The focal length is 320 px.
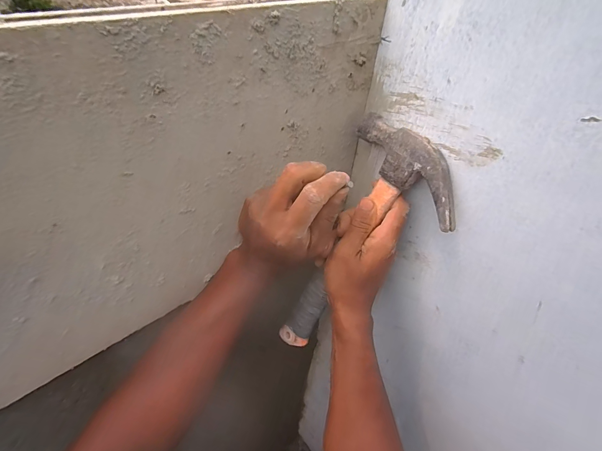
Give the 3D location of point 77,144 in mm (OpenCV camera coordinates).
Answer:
(-130, -47, 185)

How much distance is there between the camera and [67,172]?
19.0 centimetres

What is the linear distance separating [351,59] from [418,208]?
0.17 m

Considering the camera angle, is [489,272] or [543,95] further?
[489,272]

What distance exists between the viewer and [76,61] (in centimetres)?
16.3

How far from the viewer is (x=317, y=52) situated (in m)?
0.26

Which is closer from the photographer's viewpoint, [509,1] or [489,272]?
[509,1]

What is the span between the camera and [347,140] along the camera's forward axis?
14.06 inches

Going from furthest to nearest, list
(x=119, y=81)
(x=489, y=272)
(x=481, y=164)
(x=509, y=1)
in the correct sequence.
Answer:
(x=489, y=272) > (x=481, y=164) > (x=509, y=1) > (x=119, y=81)

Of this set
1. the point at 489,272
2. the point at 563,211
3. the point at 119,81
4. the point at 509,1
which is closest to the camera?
the point at 119,81

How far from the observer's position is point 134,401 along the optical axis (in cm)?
27.2

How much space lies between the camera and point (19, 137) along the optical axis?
0.17 meters

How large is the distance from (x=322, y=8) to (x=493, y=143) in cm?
17.3

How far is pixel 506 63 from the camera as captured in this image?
0.23 meters

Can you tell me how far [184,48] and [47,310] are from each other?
0.21 metres

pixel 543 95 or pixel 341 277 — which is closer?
pixel 543 95

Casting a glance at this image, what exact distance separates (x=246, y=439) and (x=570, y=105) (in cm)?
144.2

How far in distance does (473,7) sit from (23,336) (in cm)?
40.7

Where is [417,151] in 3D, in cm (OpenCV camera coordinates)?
(10.5, -6.7, 28.6)

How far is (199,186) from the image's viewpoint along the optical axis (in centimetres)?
26.0

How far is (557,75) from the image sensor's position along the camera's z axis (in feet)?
0.69

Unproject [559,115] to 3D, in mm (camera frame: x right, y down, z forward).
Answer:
(177, -76, 218)

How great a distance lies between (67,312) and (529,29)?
0.39m
